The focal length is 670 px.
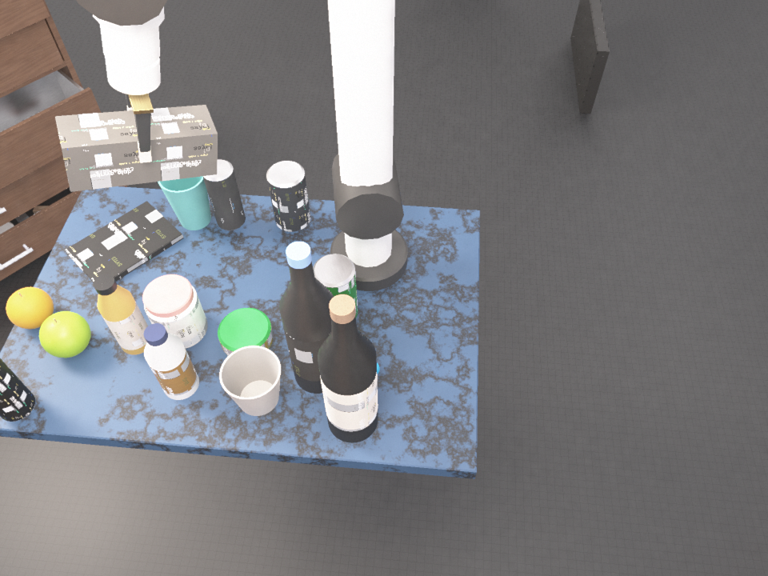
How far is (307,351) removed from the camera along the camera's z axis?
0.94 m

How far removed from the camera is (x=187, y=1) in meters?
2.89

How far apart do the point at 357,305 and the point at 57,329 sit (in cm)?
46.6

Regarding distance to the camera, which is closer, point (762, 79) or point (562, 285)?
point (562, 285)

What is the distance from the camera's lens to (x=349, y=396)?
87.3cm

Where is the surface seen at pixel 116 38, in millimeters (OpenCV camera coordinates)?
(-309, -288, 774)

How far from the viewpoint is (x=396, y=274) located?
1.15 metres

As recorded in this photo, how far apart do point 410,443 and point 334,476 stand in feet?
2.30

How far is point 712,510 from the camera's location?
1578mm

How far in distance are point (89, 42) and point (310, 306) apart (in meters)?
2.37

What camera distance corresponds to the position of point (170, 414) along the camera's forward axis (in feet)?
3.35

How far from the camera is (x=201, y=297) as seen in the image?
1.15 metres

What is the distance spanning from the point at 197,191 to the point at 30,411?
17.26 inches

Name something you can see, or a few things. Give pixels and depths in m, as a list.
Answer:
- bottle (305,317): 0.882 m

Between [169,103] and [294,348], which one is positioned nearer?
[294,348]

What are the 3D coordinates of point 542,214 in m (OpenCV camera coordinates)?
(0.507, -0.234, 2.141)

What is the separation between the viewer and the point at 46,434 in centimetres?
100.7

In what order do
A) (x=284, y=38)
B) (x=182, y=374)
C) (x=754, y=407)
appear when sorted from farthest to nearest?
(x=284, y=38) → (x=754, y=407) → (x=182, y=374)
